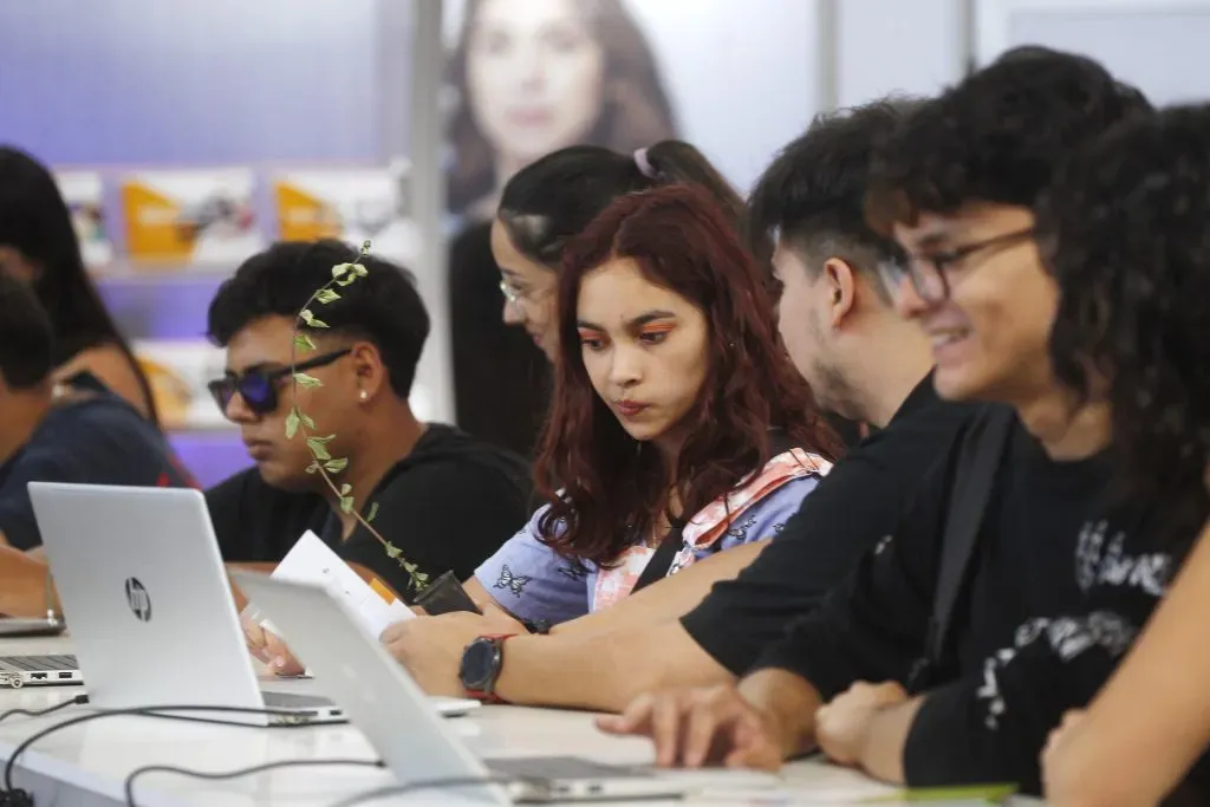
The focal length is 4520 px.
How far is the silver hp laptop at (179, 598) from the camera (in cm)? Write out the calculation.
Edge pixels: (30, 484), (338, 708)
Actual span ≈ 34.0 cm
Apparent span = √((338 - 30)² + (708 - 484)²) = 381 px
Depth = focal length · actual span / apparent span = 4520 · 34.0 / 381 = 403.4 cm
